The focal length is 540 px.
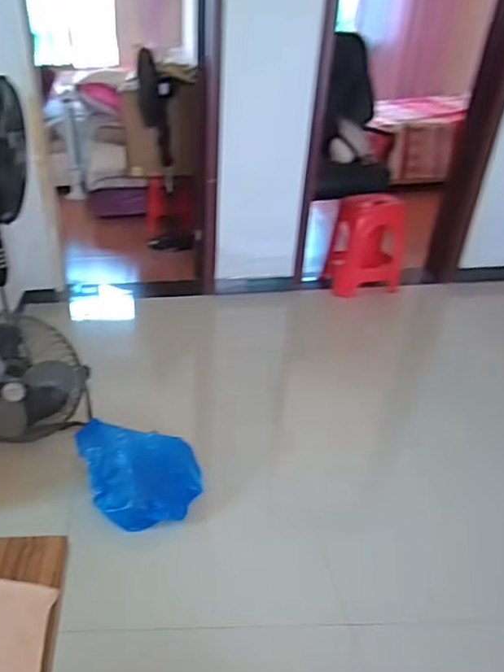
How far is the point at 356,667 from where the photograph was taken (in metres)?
1.456

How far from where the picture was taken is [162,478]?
5.371ft

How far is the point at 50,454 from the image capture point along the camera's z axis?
1.923m

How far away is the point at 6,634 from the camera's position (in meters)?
0.442
